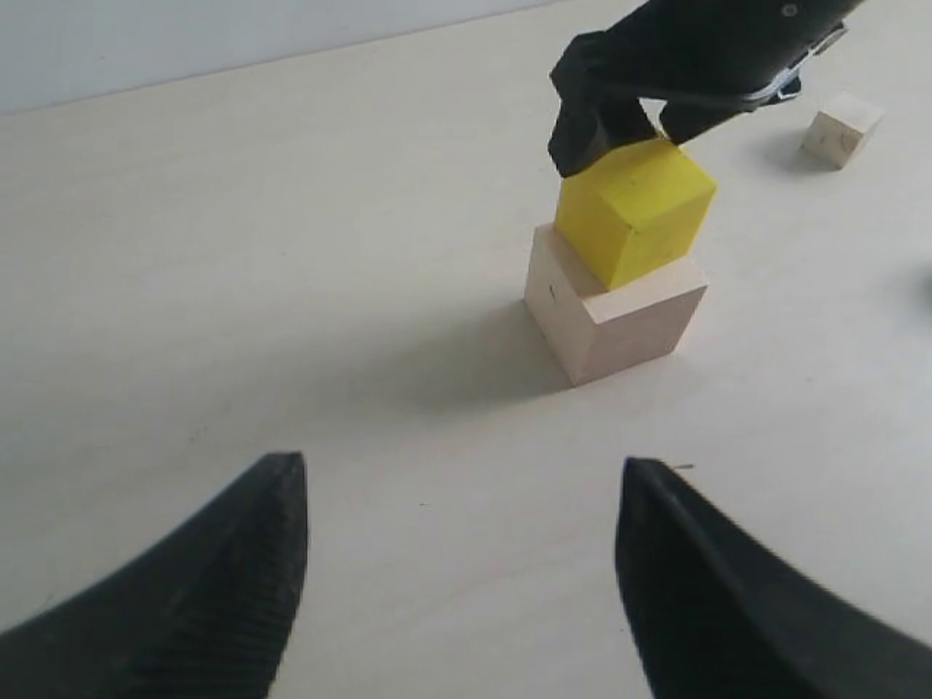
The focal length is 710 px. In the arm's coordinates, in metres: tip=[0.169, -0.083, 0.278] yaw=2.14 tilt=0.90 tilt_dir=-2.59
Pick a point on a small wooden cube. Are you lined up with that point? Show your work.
Small wooden cube: pixel (600, 331)
Going straight down, the gripper lands at: (454, 674)
Offset right in the picture ≈ 0.084 m
Offset up in the picture ≈ 0.176 m
Picture right, in the arm's axes = (cos(yaw), sin(yaw)) = (cos(2.14), sin(2.14)) = (-0.539, 0.842)
Picture up, in the arm's axes = (-sin(yaw), cos(yaw)) = (-0.842, -0.539)
Move = offset right * picture right + offset up * picture up = 0.084 * (-0.539, 0.842) + 0.176 * (-0.842, -0.539) = (-0.193, -0.024) m
Target = tip + move = (0.169, -0.083) + (-0.193, -0.024) = (-0.024, -0.107) m
Distance to move = sqrt((-0.193)^2 + (-0.024)^2) = 0.194 m
Lined up (within 0.02 m)? 0.194 >= 0.02, so no
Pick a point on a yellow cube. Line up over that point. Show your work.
Yellow cube: pixel (632, 211)
Going straight down, the gripper lands at: (454, 674)
Offset right in the picture ≈ 0.093 m
Offset up in the picture ≈ 0.211 m
Picture right, in the arm's axes = (cos(yaw), sin(yaw)) = (cos(2.14), sin(2.14)) = (-0.539, 0.842)
Picture up, in the arm's axes = (-sin(yaw), cos(yaw)) = (-0.842, -0.539)
Move = offset right * picture right + offset up * picture up = 0.093 * (-0.539, 0.842) + 0.211 * (-0.842, -0.539) = (-0.228, -0.035) m
Target = tip + move = (0.169, -0.083) + (-0.228, -0.035) = (-0.059, -0.118) m
Distance to move = sqrt((-0.228)^2 + (-0.035)^2) = 0.231 m
Already lined up (within 0.02 m)? 0.231 >= 0.02, so no
